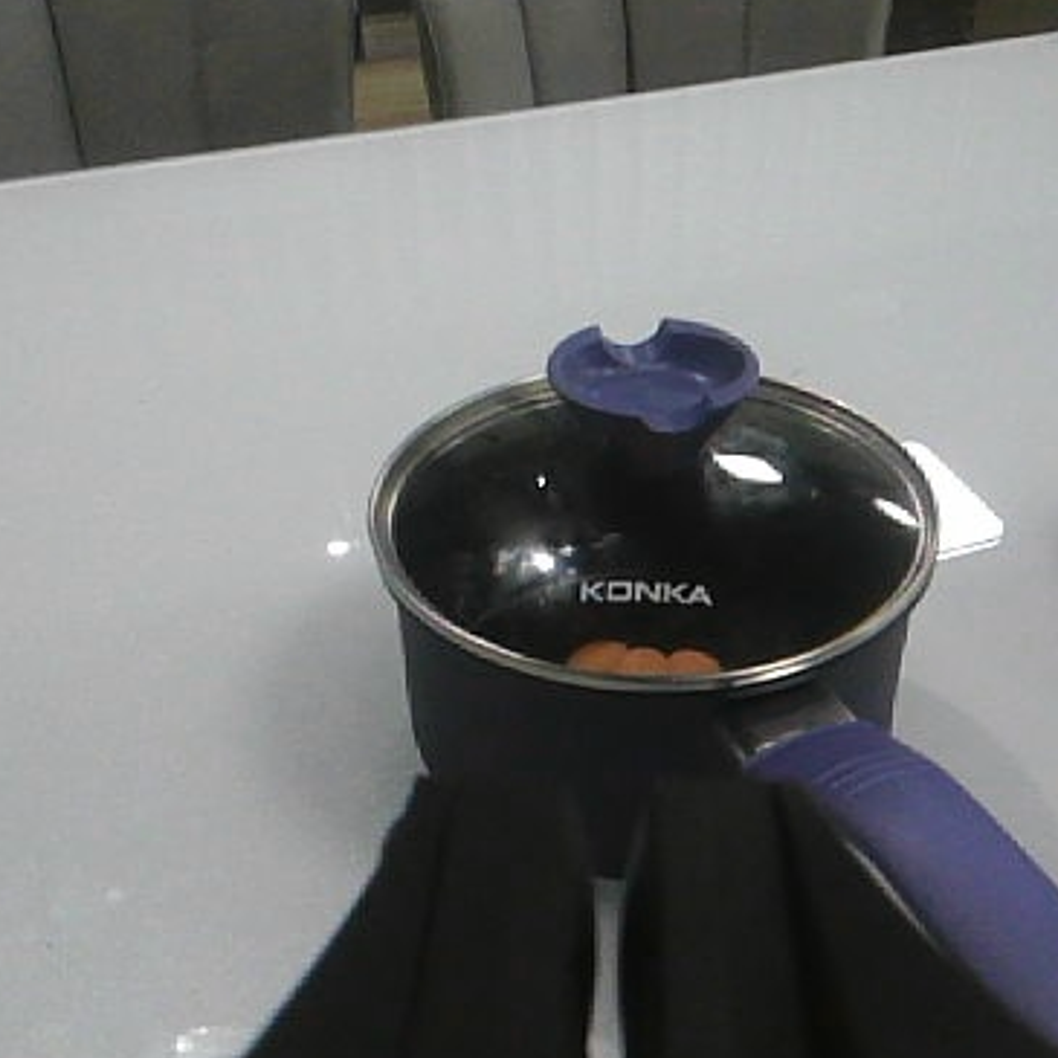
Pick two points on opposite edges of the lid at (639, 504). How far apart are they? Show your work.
Real size ≈ 16.9 cm
Edge pixels: (372, 504), (931, 504)
Size in the image = 931 - 372 = 559 px
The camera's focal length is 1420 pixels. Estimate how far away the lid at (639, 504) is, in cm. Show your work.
Distance from the camera = focal length × real size / size in the image = 1420 × 16.9 / 559 = 42.9 cm
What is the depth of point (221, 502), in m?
0.583
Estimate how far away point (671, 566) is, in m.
0.407
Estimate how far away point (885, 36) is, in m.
1.334
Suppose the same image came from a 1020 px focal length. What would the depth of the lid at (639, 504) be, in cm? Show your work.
Distance from the camera = focal length × real size / size in the image = 1020 × 16.9 / 559 = 30.8 cm
